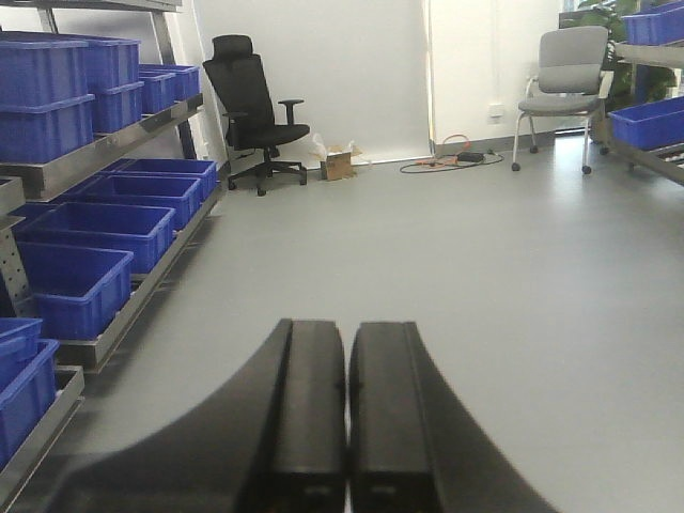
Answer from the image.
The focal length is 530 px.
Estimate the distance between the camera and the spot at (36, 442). 1.30 m
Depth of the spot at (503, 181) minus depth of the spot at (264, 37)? -0.58 m
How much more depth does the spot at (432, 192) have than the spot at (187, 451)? 3.29 m
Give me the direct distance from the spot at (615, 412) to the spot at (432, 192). 2.12 m
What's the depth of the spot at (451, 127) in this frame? 4.08 m
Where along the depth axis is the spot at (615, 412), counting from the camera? 1.37 m
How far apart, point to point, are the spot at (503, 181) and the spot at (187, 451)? 3.52 m
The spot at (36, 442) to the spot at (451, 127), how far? 3.49 m
